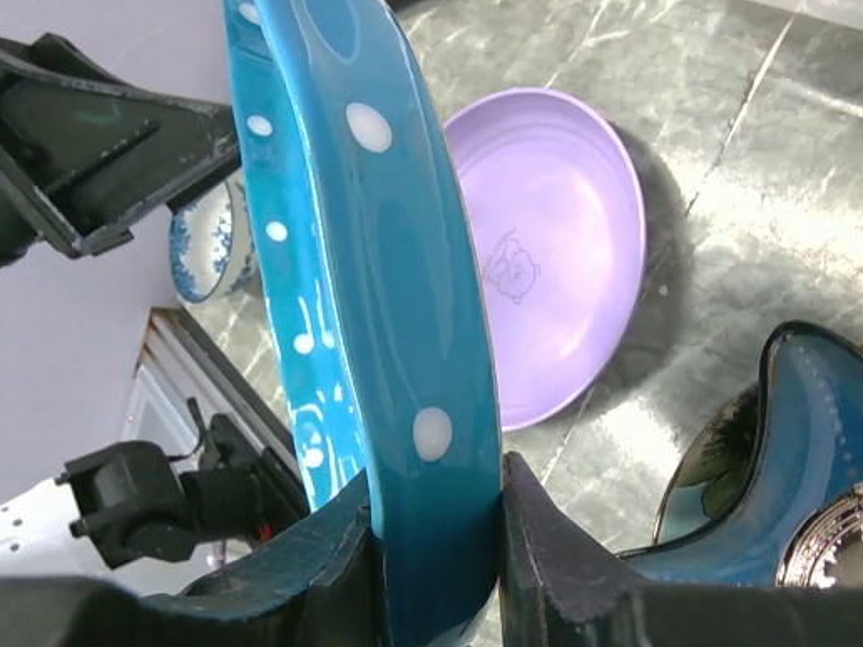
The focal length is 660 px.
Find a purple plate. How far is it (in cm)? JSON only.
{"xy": [552, 236], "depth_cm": 38.7}
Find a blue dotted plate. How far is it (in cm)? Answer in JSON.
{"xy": [345, 236], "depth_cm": 9.3}
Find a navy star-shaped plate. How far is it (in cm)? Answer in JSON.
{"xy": [862, 470], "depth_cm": 24.0}
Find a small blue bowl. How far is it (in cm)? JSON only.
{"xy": [196, 254], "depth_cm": 60.4}
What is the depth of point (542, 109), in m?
0.378
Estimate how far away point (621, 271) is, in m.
0.357
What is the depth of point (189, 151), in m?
0.257
